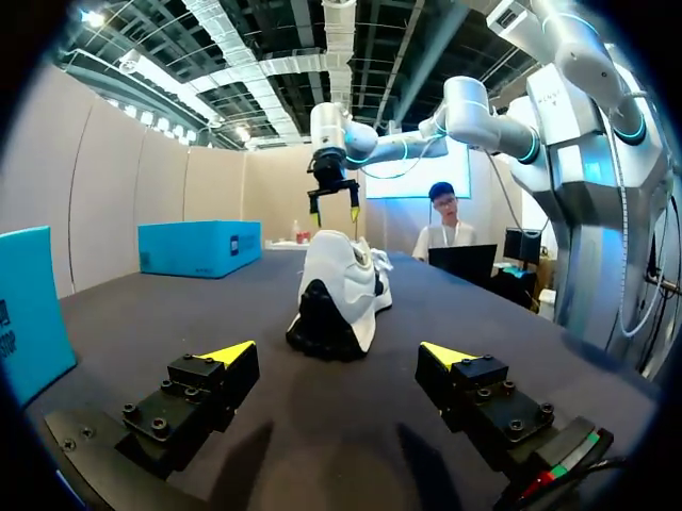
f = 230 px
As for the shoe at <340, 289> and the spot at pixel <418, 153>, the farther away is the spot at pixel <418, 153>.
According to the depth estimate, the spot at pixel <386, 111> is 4.616 m from the camera.
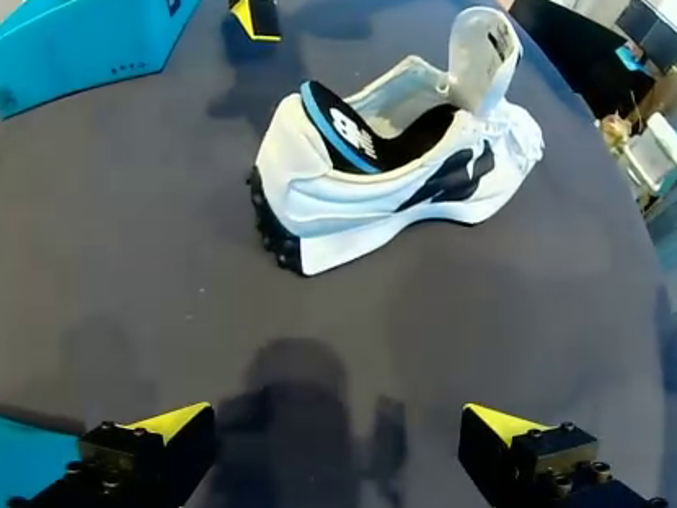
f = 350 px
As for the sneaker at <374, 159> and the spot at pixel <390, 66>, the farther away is the spot at pixel <390, 66>.
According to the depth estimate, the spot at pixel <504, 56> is 0.172 m from the camera.
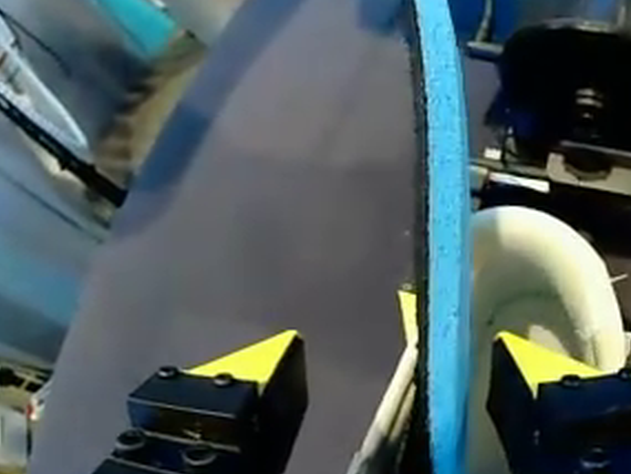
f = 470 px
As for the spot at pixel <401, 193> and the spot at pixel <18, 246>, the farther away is the spot at pixel <18, 246>.
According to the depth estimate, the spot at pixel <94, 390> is 0.329 m from the camera.
